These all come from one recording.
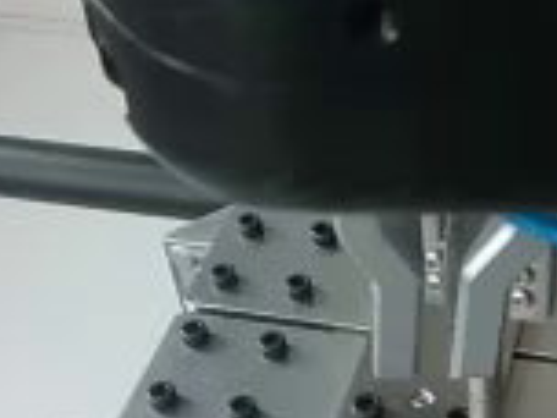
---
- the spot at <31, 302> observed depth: 1.52 m.
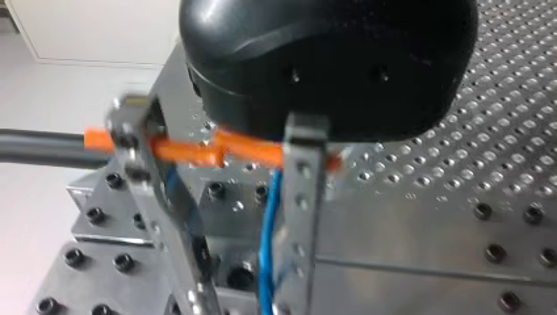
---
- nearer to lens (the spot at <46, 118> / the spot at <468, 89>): The spot at <468, 89>.
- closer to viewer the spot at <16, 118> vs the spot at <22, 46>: The spot at <16, 118>.
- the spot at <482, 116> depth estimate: 0.32 m.
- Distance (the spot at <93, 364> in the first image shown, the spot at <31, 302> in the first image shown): 0.16 m.
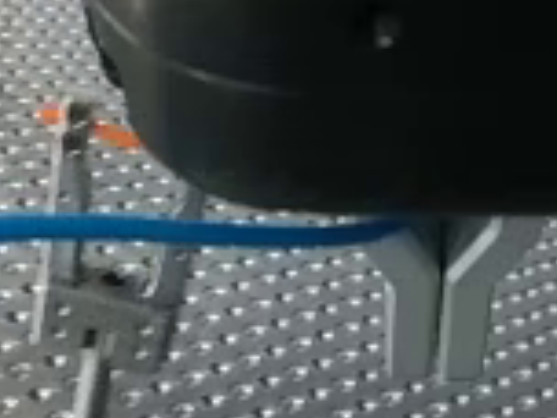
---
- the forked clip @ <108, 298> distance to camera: 0.26 m.
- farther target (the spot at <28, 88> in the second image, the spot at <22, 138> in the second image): The spot at <28, 88> in the second image.
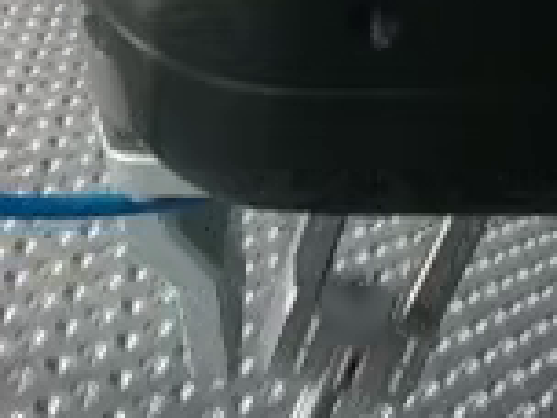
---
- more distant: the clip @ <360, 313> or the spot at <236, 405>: The spot at <236, 405>.
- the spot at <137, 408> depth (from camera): 0.35 m.
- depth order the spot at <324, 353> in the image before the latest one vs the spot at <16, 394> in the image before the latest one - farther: The spot at <324, 353> in the image before the latest one.
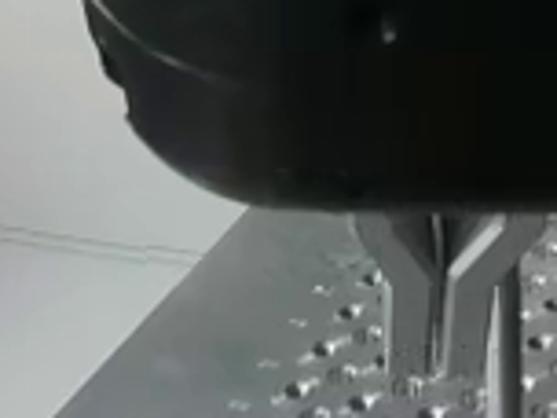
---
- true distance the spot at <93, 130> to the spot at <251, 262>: 1.30 m.
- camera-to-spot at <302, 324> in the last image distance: 0.34 m.
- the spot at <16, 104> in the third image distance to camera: 0.58 m.
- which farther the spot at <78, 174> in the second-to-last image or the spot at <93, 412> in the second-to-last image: The spot at <78, 174> in the second-to-last image.
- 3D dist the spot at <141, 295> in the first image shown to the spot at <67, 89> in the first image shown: 0.49 m.
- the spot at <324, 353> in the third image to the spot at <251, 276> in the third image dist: 0.06 m.
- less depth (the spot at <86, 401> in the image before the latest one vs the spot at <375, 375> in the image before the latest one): The spot at <375, 375> in the image before the latest one.
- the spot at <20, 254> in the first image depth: 1.60 m.
